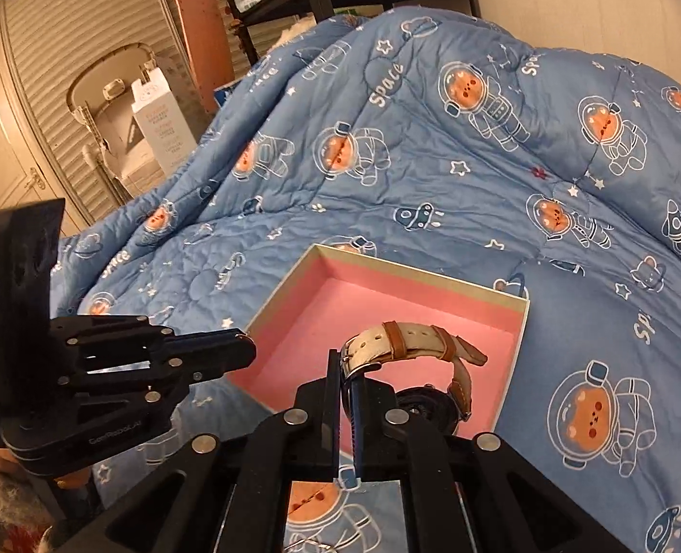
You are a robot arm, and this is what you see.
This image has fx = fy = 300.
direct distance the spot at pixel (x=276, y=390)–the spot at pixel (x=483, y=188) (meters): 0.324
the spot at pixel (x=142, y=105) distance from viewpoint (meters): 0.503
the spot at pixel (x=328, y=40) camera distance (meters): 0.435
dist the spot at pixel (x=142, y=105) to the spot at pixel (x=427, y=276) (meters): 0.734
the spot at pixel (x=483, y=188) observed depth (meters): 0.326
